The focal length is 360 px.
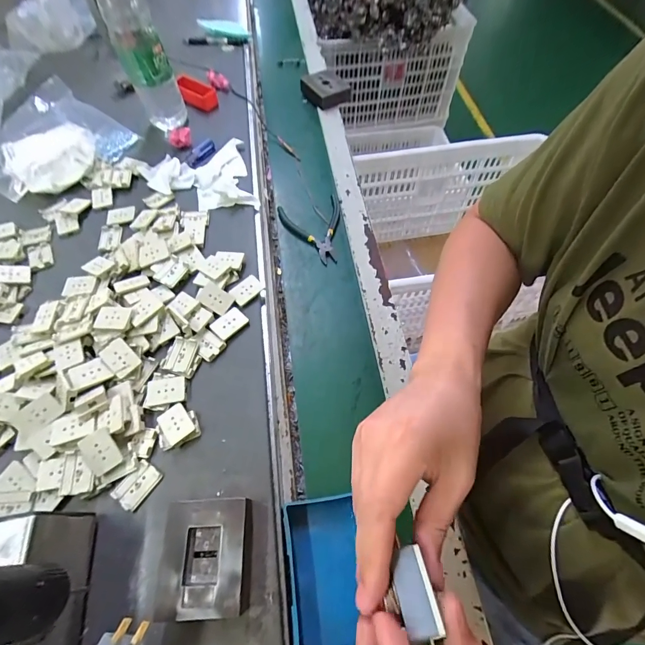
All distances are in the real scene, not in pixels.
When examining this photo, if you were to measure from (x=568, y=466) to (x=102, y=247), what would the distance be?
564 mm

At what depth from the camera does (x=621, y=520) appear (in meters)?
0.203

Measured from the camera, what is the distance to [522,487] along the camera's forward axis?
0.324 meters

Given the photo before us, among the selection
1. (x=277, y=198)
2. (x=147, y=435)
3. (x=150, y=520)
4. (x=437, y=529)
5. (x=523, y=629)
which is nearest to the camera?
(x=437, y=529)

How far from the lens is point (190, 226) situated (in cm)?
47.6

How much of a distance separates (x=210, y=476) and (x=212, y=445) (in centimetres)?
2.8

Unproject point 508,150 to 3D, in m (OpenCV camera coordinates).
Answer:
(0.450, -0.417, 0.867)

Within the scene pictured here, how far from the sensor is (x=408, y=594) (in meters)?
0.176

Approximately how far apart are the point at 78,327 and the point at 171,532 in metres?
0.237

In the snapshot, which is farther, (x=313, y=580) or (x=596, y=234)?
(x=313, y=580)

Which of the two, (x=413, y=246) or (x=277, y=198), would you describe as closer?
(x=277, y=198)

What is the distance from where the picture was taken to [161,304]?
401 mm

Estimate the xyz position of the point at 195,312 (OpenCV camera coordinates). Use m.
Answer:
(-0.144, -0.012, 0.406)

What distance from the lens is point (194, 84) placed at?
23.64 inches

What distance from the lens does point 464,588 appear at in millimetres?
314

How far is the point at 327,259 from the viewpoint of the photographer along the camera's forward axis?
49.3 cm

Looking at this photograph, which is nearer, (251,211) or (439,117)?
(251,211)

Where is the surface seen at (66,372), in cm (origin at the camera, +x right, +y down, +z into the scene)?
(-25.8, 5.0, 36.0)

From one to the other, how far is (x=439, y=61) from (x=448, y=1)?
0.199 meters

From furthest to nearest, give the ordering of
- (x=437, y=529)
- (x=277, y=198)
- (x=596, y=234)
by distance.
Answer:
(x=277, y=198) → (x=596, y=234) → (x=437, y=529)

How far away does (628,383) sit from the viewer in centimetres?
23.5

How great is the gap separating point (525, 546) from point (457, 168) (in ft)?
2.650

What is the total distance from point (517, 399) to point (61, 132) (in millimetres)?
682
